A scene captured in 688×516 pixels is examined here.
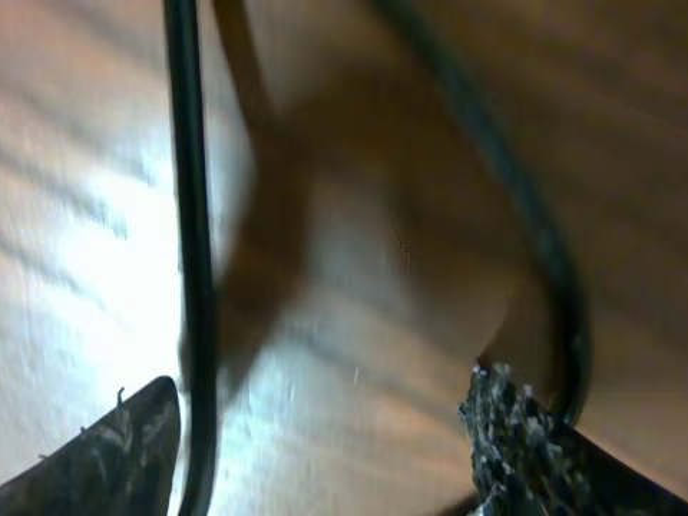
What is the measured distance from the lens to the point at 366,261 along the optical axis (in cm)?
8.5

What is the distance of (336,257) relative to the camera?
85mm

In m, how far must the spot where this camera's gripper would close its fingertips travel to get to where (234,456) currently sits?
0.026

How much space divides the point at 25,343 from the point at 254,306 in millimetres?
52

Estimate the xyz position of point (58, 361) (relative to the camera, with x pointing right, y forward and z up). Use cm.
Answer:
(-6.2, 9.7, -2.3)

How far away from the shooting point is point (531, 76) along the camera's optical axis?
71mm

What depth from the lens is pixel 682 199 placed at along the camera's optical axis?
7.9 centimetres

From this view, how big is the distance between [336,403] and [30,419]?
0.239 ft

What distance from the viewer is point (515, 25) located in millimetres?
68

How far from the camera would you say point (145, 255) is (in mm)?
86

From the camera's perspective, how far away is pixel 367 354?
0.308 ft

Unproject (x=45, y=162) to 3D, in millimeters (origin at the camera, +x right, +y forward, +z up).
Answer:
(-53, 78, 17)

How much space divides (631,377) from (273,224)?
7.6 centimetres

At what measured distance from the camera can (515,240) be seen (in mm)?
83

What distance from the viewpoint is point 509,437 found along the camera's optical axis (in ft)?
0.267

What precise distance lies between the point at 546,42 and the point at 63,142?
0.259ft

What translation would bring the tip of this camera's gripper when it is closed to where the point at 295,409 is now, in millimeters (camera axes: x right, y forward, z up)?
(-4, 6, 2)

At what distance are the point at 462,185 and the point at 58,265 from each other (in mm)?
77

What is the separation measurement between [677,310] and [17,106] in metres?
0.121

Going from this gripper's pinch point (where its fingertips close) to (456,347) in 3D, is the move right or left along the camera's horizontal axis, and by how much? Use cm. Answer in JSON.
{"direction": "right", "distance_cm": 2.8}

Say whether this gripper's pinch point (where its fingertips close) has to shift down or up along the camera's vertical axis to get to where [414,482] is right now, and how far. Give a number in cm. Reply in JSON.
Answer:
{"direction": "down", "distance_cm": 1.7}

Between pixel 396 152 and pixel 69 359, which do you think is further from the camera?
pixel 69 359

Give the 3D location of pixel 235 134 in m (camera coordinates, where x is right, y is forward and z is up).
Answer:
(-0.018, 0.076, 0.020)

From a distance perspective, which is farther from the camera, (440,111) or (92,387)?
(92,387)

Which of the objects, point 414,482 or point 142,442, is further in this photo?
point 414,482
